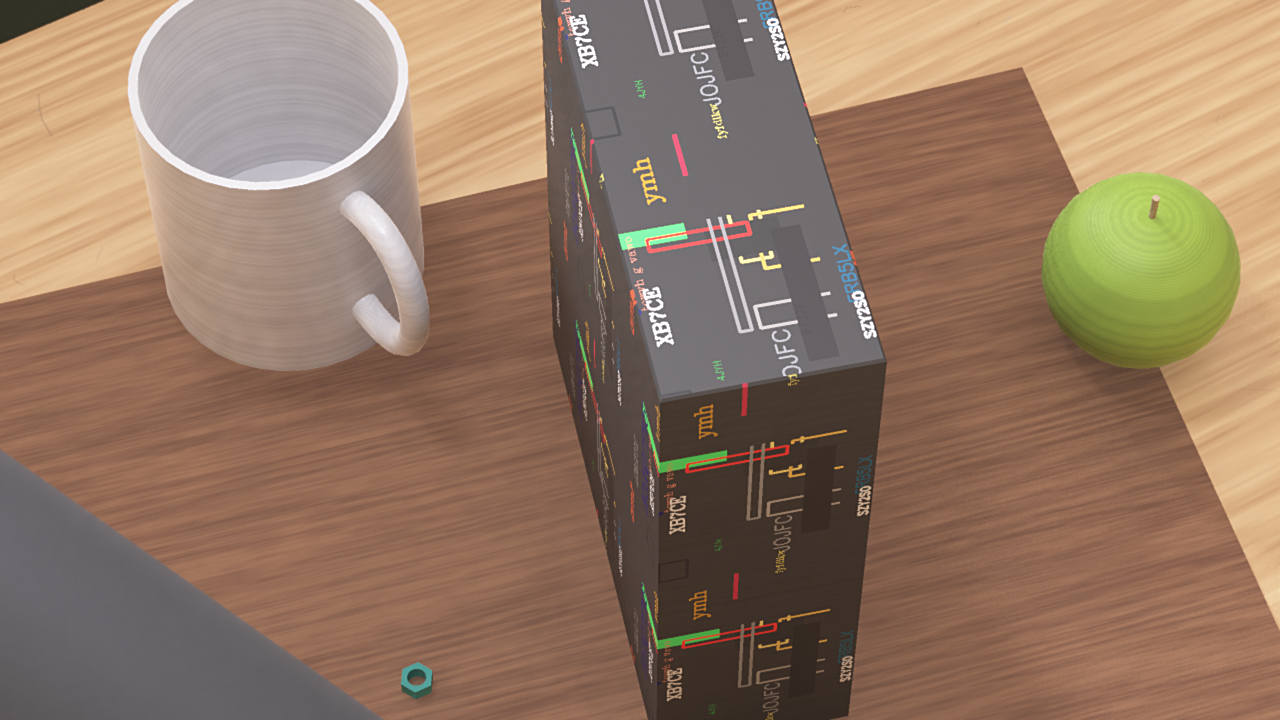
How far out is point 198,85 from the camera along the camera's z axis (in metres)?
1.154

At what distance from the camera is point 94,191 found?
120.8 centimetres

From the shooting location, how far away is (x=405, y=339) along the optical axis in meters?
1.113

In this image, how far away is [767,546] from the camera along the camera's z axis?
98.6 cm

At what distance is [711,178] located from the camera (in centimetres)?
95.2

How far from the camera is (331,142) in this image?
3.925ft

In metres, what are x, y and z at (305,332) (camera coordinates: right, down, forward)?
(-0.113, -0.009, 1.144)

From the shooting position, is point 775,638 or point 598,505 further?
point 598,505

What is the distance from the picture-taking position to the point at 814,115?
4.018 ft

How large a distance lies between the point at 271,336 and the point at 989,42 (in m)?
0.294

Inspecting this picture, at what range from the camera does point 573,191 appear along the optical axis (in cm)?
102.6

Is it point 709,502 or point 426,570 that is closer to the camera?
point 709,502

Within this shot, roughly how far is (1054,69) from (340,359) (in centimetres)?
28.7

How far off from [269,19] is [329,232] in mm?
87

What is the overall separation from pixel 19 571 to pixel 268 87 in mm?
748

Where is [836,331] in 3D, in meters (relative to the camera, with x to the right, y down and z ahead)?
(0.054, -0.008, 0.923)

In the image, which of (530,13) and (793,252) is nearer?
(793,252)
